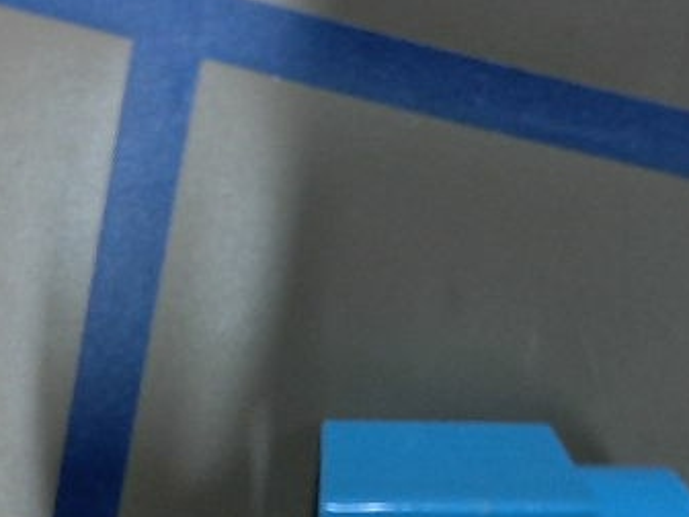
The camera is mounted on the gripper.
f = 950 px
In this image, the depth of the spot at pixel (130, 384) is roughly 155 millimetres.
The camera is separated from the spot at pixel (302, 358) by 154 millimetres.
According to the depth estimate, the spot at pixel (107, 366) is 154 millimetres from the camera.
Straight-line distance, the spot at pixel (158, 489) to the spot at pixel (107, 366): 22 millimetres.
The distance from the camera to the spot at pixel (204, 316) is 153 millimetres.
